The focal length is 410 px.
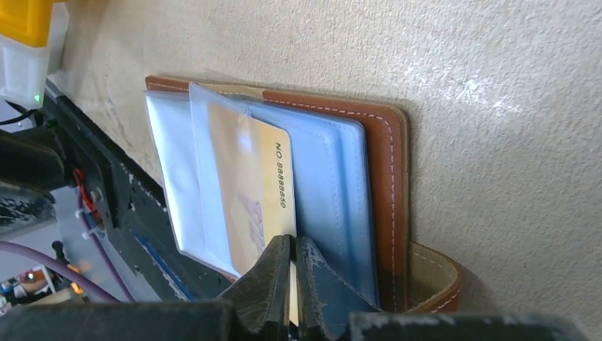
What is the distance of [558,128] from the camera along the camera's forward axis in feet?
0.27

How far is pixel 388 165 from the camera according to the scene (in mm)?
111

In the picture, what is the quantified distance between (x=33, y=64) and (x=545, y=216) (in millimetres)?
325

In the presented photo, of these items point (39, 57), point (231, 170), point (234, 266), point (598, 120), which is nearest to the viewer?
point (598, 120)

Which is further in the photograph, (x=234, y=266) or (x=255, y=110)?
(x=234, y=266)

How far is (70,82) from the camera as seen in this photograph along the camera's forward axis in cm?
35.4

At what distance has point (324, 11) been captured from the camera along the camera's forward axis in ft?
0.38

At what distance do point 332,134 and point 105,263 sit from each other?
433mm

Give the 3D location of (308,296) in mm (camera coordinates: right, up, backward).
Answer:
(2, -27, -86)

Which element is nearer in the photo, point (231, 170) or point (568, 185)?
point (568, 185)

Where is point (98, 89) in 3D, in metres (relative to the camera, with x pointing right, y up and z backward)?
(-0.151, 0.060, -0.299)

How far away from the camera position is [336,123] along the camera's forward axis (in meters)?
0.12

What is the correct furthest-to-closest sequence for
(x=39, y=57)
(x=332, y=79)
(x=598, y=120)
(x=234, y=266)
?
(x=39, y=57) > (x=234, y=266) > (x=332, y=79) > (x=598, y=120)

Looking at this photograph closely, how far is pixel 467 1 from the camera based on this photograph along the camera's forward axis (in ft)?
0.28

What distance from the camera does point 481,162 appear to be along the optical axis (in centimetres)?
9.7

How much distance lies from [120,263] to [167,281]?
0.478 feet

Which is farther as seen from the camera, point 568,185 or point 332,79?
point 332,79

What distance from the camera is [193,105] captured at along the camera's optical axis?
0.17 m

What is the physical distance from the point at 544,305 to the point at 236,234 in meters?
0.12

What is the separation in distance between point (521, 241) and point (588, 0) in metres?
0.05

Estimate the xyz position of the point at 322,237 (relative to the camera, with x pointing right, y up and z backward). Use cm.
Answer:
(0.7, -2.2, -13.4)

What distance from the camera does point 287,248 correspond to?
0.13 m
